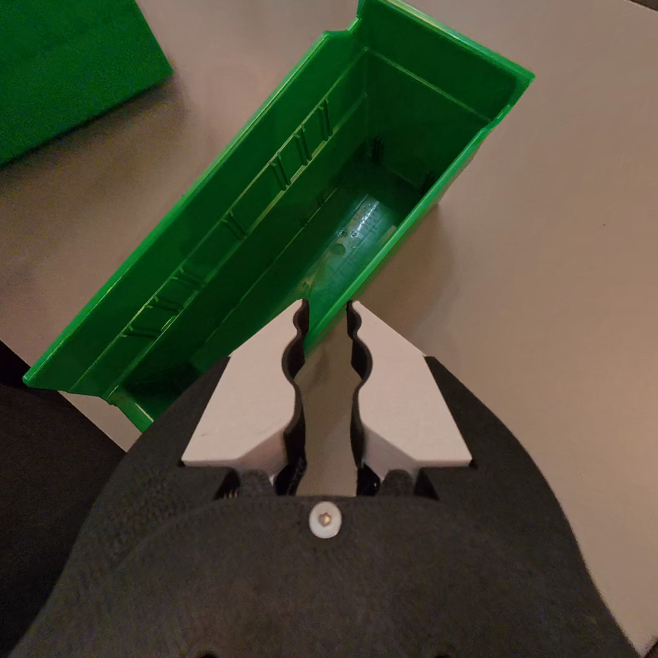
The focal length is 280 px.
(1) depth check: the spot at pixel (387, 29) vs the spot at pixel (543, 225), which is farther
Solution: the spot at pixel (543, 225)
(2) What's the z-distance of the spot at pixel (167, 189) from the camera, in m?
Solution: approx. 0.267 m
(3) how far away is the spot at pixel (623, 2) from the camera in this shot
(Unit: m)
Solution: approx. 0.239 m
